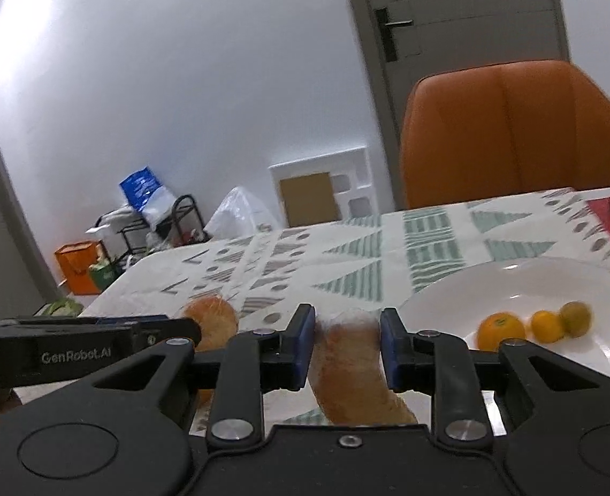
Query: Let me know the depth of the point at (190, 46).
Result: The depth is 1.66 m.
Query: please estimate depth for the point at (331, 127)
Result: It's roughly 1.69 m from the lens.
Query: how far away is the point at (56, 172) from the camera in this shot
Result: I'd estimate 2.19 m.
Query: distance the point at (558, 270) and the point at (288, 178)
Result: I get 1.59 m.
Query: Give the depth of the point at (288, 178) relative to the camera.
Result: That's 1.80 m.
